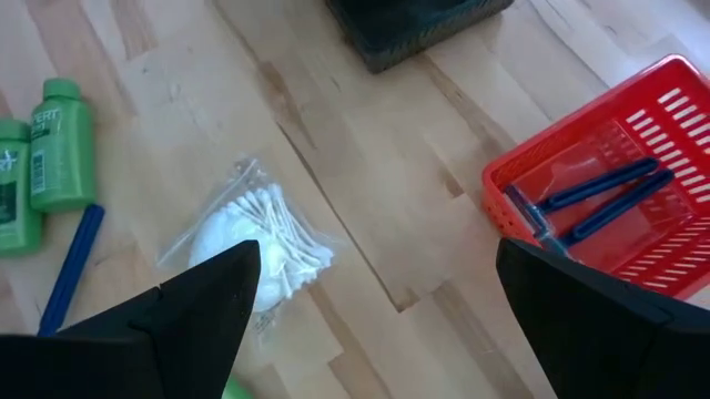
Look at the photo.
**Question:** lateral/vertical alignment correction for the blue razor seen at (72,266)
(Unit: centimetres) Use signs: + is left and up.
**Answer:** 20.1, -7.3

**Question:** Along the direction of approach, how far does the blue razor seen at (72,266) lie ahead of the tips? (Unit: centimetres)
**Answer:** 11.5

